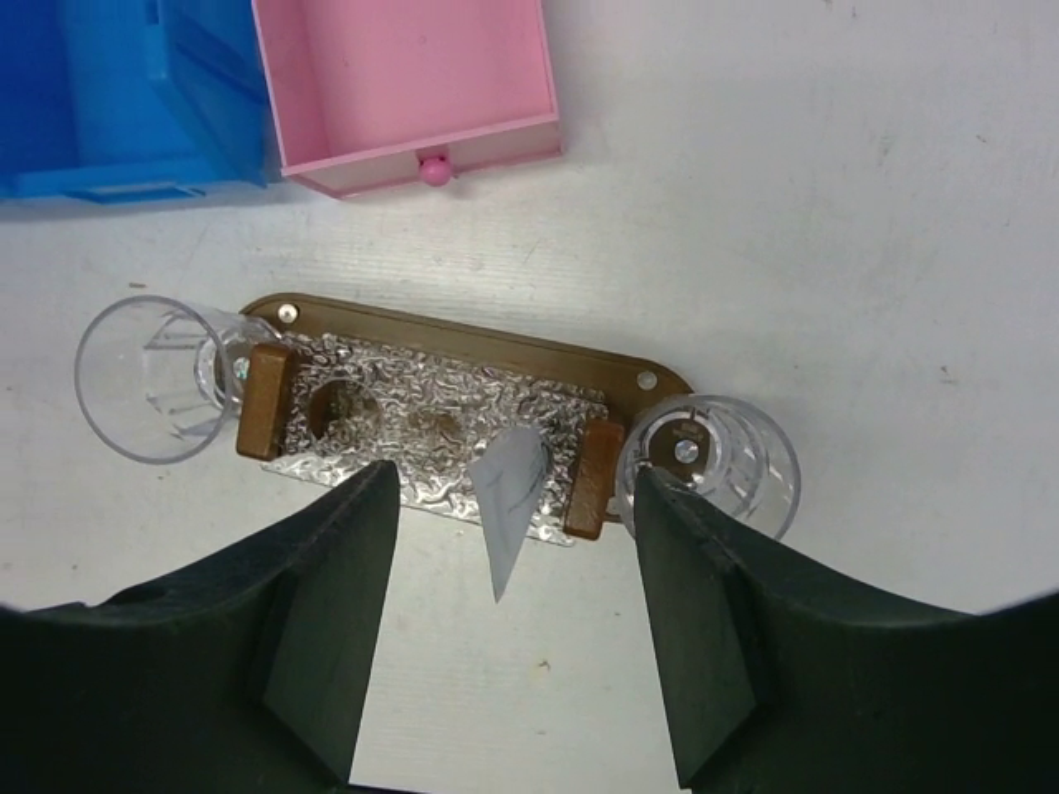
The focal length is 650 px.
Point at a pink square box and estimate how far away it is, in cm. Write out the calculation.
Location: (394, 91)
Edge pixels: (272, 101), (550, 68)
Size in pixels = √((550 - 272)² + (101 - 68)²) = 280 px
Real size ≈ 16.1 cm
Depth = focal length · real size / size in pixels = 650 · 16.1 / 280 = 37.4 cm
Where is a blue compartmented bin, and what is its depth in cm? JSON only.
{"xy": [134, 100], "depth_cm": 41.7}
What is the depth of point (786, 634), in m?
0.06
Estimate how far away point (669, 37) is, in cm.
38.5
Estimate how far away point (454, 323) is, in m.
0.39
